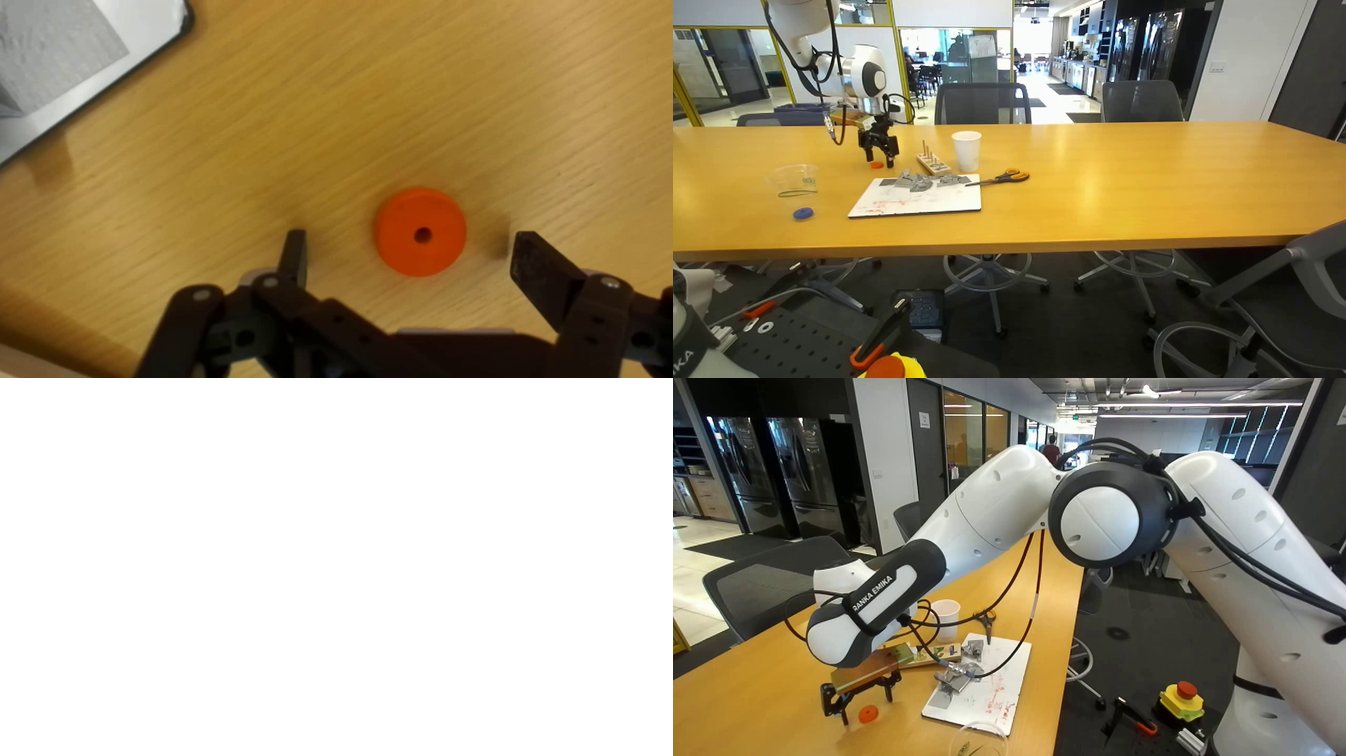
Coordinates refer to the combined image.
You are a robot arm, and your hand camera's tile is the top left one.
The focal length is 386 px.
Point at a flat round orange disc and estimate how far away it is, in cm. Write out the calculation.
Location: (419, 253)
Endpoints: (375, 250), (464, 214)
Size in the image = √((464 − 375)² + (250 − 214)²) = 96 px
Physical size ≈ 3.5 cm
Depth = focal length × physical size ÷ size in the image = 386 × 3.5 ÷ 96 = 14.1 cm
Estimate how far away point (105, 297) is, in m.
0.16
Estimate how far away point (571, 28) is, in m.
0.14
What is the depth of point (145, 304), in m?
0.16
